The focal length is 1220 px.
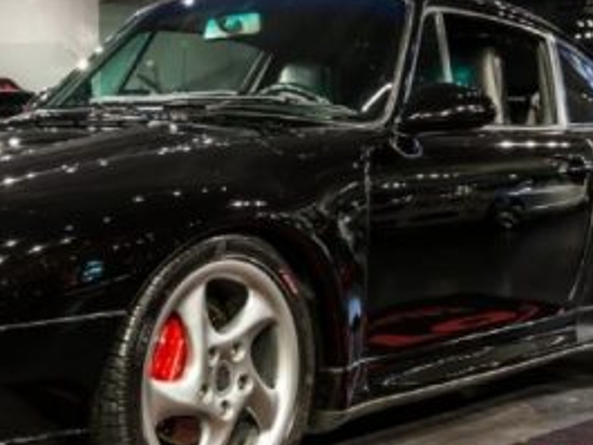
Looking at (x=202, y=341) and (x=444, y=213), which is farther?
(x=444, y=213)

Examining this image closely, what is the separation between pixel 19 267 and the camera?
2.27 m

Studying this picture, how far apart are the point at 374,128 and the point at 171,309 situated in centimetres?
85

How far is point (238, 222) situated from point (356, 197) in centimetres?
41

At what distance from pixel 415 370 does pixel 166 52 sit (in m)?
1.23

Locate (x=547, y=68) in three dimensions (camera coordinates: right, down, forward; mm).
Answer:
(784, -488, 3998)

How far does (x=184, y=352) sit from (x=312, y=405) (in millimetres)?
479

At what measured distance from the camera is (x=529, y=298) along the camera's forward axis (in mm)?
3602

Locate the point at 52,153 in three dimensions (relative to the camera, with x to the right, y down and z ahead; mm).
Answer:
(-541, -155, 2674)

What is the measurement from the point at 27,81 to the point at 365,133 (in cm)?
1701

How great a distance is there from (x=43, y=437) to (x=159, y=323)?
0.34 meters

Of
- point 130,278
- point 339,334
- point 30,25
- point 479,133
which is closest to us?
point 130,278

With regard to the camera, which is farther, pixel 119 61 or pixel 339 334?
pixel 119 61

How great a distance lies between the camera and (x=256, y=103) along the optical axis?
10.6ft

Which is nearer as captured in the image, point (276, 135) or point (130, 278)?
point (130, 278)

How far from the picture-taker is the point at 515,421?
3783mm

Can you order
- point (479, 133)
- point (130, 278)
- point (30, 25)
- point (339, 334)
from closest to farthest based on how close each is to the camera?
point (130, 278) → point (339, 334) → point (479, 133) → point (30, 25)

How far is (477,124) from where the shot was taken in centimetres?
322

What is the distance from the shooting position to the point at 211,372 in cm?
267

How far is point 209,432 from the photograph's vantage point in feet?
8.85

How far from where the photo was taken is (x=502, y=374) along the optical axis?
3.57m

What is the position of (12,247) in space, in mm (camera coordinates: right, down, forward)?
(-540, 47, 2281)

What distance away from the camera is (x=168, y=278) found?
2.50 meters
